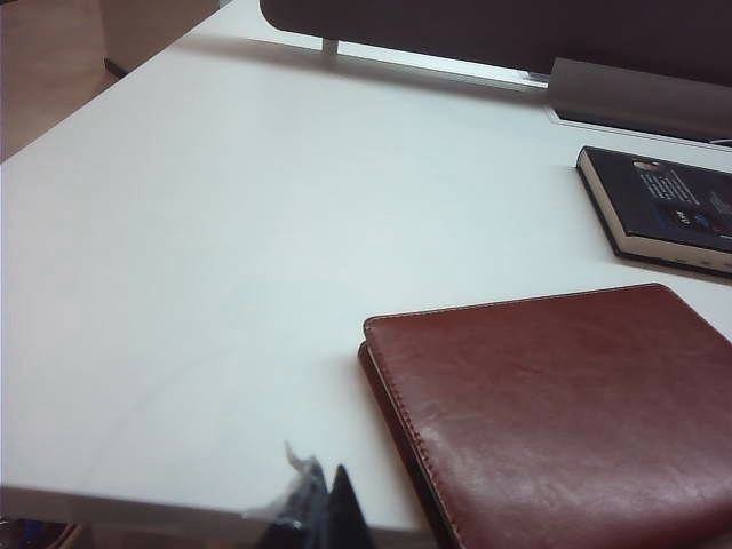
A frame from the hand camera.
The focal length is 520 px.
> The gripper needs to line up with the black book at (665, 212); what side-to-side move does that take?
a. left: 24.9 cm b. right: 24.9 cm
b. right: 24.9 cm
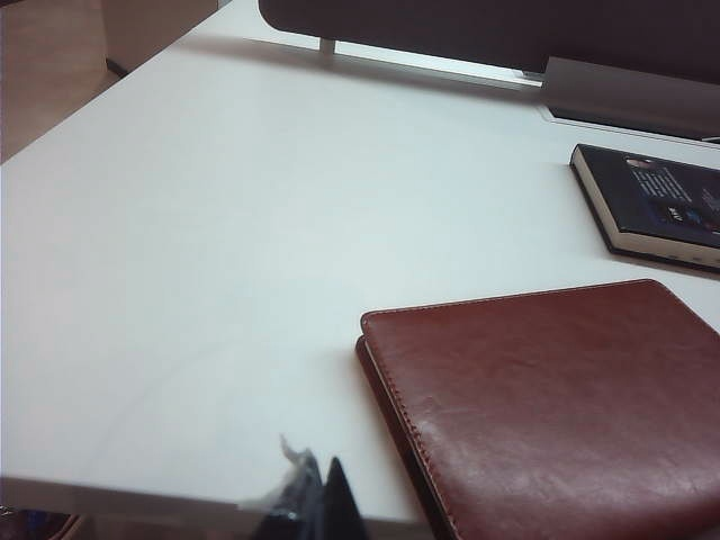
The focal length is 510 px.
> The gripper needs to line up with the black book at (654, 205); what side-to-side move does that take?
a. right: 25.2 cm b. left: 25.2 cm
a. right: 25.2 cm
